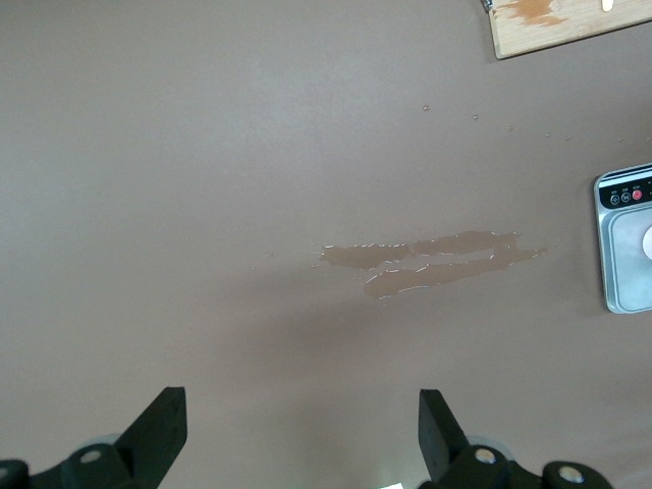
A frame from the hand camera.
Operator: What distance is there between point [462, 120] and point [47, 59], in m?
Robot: 0.556 meters.
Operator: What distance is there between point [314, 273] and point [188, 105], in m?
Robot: 0.286 meters.
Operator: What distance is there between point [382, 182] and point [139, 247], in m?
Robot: 0.359 meters.
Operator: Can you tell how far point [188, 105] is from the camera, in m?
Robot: 0.528 meters.
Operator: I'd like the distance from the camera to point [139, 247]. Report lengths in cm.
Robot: 56.6 centimeters.
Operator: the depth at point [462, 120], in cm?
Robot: 53.0 centimeters.
